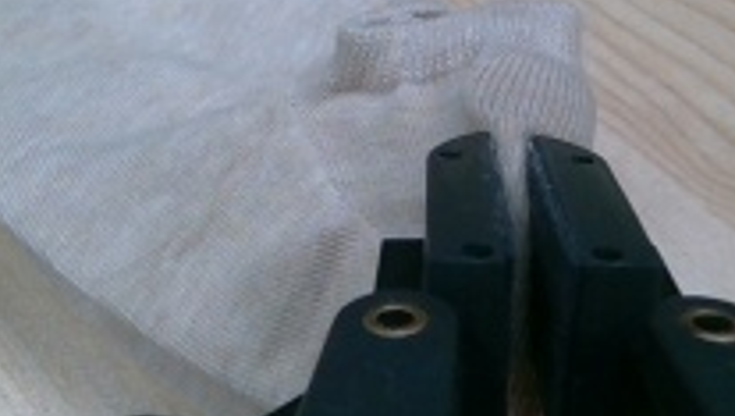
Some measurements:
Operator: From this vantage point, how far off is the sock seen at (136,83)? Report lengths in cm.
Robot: 15 cm
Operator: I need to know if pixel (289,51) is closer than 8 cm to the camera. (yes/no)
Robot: No
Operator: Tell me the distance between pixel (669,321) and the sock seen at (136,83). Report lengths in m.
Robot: 0.11 m
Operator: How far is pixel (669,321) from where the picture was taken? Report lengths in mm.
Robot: 69 mm
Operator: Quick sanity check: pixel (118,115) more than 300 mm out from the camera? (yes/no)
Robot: No
